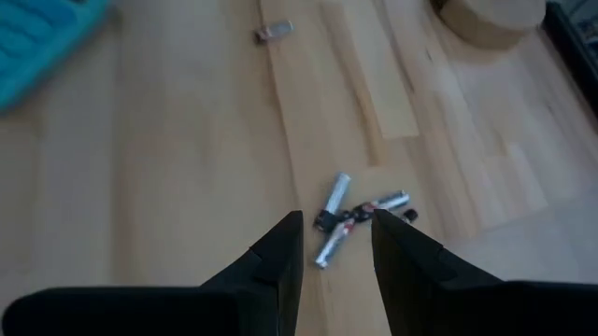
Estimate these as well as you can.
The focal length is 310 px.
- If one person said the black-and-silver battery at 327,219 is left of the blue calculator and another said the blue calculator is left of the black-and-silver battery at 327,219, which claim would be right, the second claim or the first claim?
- The second claim
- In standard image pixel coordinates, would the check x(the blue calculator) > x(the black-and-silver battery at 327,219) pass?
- No
